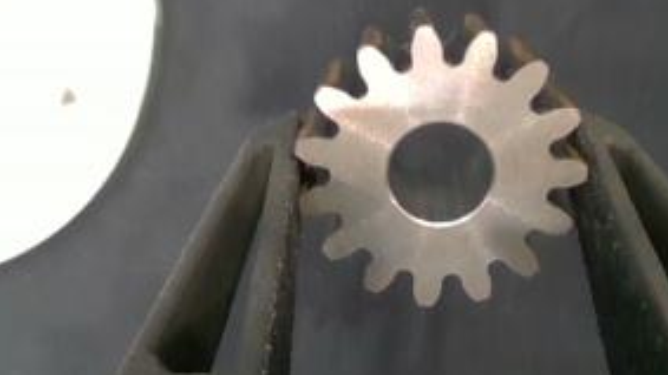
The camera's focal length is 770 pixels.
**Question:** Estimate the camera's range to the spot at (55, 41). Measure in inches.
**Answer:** The camera is 7.3 inches from the spot at (55, 41).

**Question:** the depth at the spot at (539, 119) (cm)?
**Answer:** Close to 10.4 centimeters.

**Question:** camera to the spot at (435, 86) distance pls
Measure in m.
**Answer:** 0.104 meters.

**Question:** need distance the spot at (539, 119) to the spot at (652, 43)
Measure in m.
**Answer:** They're about 0.093 meters apart.

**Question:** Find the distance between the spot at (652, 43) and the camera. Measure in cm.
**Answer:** It's roughly 17.9 centimeters from the lens.

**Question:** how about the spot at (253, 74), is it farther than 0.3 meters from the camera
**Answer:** nope

